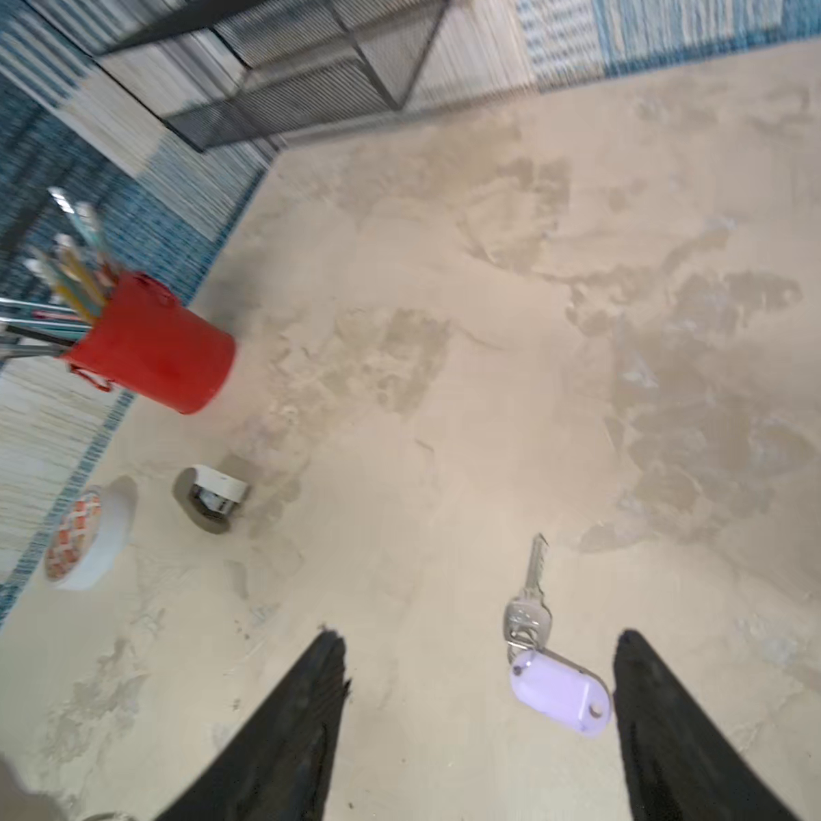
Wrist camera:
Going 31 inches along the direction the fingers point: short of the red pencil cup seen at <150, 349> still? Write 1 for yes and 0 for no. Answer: 0
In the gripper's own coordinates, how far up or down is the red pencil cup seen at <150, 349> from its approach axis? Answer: 2.1 inches down.
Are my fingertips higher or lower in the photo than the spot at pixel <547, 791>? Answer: Higher.
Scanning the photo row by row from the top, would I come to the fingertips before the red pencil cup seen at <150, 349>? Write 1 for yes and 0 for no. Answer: 0.
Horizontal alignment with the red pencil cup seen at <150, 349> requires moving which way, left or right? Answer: Left.
